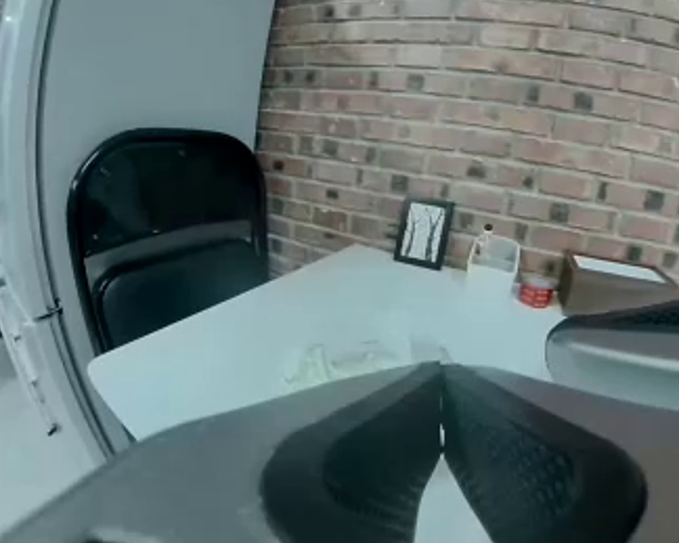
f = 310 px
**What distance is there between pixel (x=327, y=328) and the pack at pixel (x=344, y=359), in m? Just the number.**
0.180

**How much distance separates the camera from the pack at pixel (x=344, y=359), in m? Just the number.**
0.286

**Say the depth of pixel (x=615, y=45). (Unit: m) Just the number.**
0.347

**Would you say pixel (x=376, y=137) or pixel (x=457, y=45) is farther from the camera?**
pixel (x=376, y=137)

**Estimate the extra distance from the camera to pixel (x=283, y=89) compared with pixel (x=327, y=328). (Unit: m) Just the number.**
0.323

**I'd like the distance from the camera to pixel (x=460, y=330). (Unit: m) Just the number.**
0.459

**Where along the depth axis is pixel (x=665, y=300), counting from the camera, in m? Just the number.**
0.081

